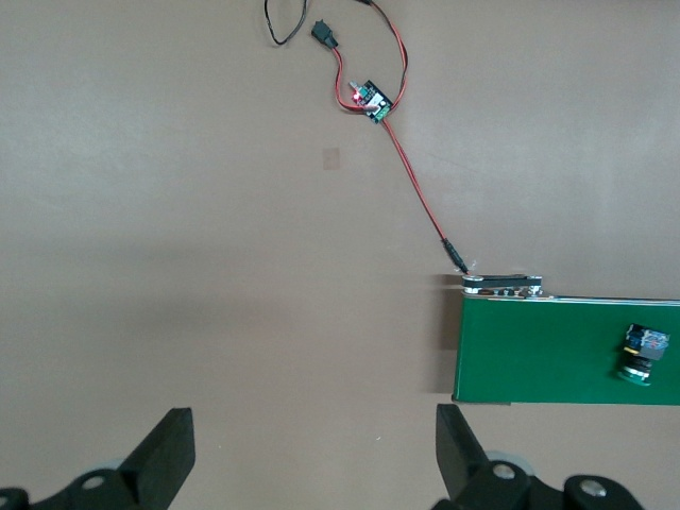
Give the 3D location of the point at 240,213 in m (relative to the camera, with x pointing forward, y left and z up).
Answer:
(0.588, 0.147, 0.067)

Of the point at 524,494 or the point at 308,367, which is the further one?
the point at 308,367

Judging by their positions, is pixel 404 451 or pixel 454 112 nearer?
pixel 454 112

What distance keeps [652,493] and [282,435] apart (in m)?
0.631

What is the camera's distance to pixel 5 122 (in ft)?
1.816

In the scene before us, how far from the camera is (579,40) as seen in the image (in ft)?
1.858

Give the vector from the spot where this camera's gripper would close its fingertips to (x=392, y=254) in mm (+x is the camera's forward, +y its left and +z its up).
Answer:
(442, -82, 70)

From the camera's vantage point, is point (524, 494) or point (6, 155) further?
point (6, 155)

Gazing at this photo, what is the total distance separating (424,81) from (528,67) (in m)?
0.148

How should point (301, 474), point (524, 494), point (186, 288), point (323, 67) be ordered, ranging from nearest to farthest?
point (524, 494), point (323, 67), point (186, 288), point (301, 474)

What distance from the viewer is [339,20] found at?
550 mm

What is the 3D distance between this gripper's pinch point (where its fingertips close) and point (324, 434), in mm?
530

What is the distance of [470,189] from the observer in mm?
595

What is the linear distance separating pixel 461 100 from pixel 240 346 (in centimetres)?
48.0

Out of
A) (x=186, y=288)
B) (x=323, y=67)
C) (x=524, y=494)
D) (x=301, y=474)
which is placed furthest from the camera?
(x=301, y=474)

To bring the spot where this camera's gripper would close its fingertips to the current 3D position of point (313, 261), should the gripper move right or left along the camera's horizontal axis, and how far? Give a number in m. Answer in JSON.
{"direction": "left", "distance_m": 0.033}

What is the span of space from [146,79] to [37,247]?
0.933ft

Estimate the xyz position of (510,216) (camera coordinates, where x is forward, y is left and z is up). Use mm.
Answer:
(603, -245, 64)

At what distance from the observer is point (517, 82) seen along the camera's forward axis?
1.878 ft

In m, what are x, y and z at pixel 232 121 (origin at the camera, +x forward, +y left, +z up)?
(0.567, 0.154, 0.191)

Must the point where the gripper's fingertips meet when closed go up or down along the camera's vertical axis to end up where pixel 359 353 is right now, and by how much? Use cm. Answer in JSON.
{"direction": "down", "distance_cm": 8.1}

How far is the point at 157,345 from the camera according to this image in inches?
24.20

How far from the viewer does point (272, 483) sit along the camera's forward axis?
660 mm

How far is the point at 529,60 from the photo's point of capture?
568 millimetres

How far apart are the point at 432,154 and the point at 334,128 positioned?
14.5 centimetres

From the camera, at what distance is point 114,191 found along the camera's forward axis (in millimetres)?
575

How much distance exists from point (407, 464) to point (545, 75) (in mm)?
624
